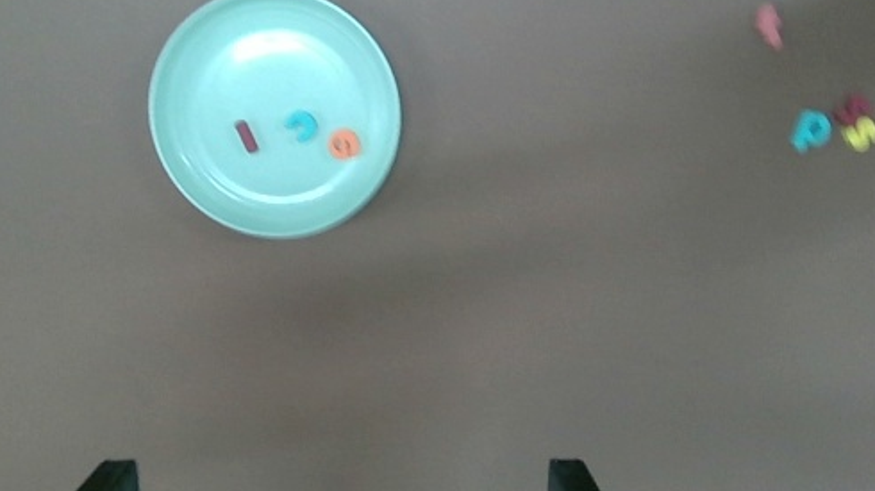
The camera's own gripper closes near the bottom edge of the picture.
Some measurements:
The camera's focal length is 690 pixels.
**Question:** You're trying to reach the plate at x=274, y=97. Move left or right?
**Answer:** left

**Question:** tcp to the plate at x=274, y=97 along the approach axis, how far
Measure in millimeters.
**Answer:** 410 mm

